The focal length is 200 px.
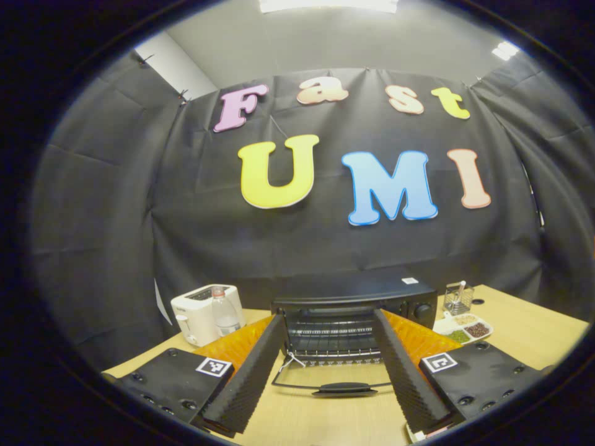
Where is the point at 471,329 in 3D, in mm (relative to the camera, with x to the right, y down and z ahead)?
(440, 320, 287)

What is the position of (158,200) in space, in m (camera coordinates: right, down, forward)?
(-0.737, -0.137, 0.855)

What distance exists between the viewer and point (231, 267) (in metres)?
0.764

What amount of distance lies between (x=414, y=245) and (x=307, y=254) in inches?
15.81

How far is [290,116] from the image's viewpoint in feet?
2.684

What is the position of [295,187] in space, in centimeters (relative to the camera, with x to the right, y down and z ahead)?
(-0.8, -15.2, 73.6)

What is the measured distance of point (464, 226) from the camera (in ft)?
1.931

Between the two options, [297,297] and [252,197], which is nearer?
[297,297]

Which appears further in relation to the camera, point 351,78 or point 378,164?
point 351,78

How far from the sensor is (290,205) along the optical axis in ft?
2.445

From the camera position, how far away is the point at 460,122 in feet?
2.115

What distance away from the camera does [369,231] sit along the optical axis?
2.219ft

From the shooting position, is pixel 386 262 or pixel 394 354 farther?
pixel 386 262

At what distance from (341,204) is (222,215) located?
48.5 centimetres

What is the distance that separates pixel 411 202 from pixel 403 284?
0.410 meters

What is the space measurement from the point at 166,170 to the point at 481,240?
158.7 cm

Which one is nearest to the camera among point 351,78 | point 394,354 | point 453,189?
point 394,354

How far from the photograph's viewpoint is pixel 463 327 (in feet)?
1.034

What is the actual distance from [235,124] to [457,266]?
127.1 centimetres

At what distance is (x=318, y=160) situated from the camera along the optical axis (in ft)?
2.477

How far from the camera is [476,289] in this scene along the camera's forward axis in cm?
51.3

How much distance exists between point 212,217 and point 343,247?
1.807 ft

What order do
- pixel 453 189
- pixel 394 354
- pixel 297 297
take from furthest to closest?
1. pixel 453 189
2. pixel 297 297
3. pixel 394 354
